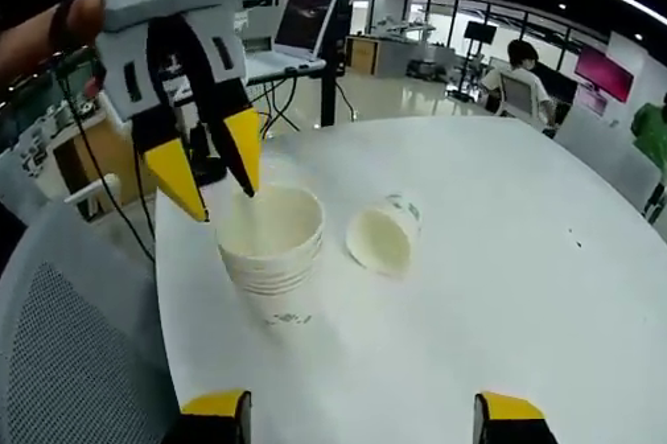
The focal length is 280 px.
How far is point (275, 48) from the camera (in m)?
0.544
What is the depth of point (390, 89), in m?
3.425
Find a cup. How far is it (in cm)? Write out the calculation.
Location: (383, 231)
Opposite edges: (371, 270), (395, 193)
Apparent span = sqrt((395 - 371)^2 + (270 - 193)^2) = 81 px
Actual span ≈ 8.9 cm
Depth = focal length * actual span / apparent span = 280 * 8.9 / 81 = 30.8 cm
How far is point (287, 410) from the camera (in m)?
0.196
